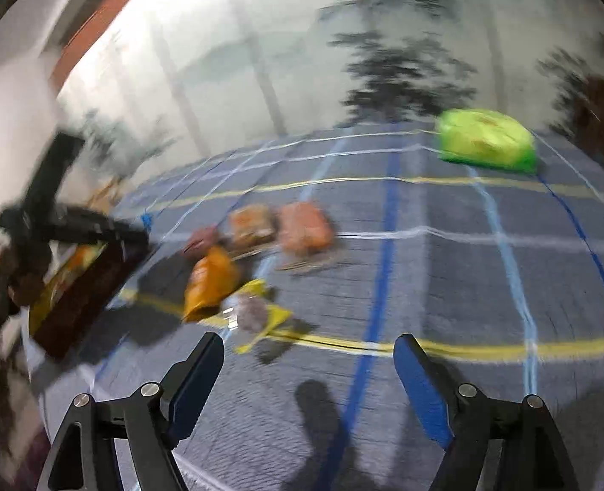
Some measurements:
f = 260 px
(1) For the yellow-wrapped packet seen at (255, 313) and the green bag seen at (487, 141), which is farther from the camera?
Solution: The green bag
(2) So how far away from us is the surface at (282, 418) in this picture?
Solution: Approximately 4.8 in
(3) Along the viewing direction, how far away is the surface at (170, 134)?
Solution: Approximately 53.6 in
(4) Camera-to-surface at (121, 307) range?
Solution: Approximately 10.0 in
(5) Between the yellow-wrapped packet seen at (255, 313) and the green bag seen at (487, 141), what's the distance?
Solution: Approximately 12.9 in
